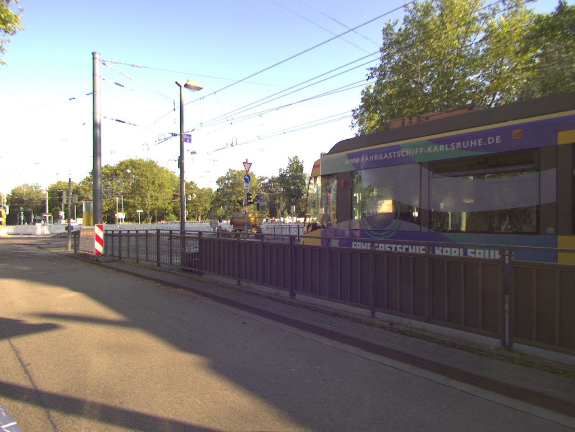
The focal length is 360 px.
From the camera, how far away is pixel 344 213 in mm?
8008

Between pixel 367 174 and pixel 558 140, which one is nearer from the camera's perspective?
pixel 558 140

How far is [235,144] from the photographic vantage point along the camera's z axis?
18799mm

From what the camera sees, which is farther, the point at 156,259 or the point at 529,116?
the point at 156,259

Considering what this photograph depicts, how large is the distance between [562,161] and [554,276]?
2.98m

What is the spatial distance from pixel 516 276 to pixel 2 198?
74085 mm

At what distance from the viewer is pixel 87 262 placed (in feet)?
38.1

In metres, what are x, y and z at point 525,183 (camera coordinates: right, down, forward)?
(3.56, -0.48, 5.63)

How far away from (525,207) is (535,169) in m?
0.56

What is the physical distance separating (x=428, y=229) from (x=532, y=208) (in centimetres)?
157

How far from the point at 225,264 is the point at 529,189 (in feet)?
16.7

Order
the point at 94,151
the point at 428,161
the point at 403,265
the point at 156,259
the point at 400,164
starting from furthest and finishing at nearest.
the point at 94,151 > the point at 156,259 > the point at 400,164 > the point at 428,161 > the point at 403,265

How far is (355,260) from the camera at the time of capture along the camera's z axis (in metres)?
4.70

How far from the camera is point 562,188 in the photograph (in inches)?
210

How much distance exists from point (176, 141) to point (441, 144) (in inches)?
228

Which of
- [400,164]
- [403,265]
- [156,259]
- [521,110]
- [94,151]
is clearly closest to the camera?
[403,265]

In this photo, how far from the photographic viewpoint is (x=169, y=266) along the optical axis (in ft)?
29.4

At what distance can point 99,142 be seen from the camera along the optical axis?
1430cm

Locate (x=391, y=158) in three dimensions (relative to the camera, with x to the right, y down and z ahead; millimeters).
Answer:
(2027, -1092, 7214)

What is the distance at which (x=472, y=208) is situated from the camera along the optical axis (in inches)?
243

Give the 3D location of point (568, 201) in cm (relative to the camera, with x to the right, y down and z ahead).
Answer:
(388, -19, 524)

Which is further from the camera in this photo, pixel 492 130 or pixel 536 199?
pixel 492 130

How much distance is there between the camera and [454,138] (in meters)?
6.38
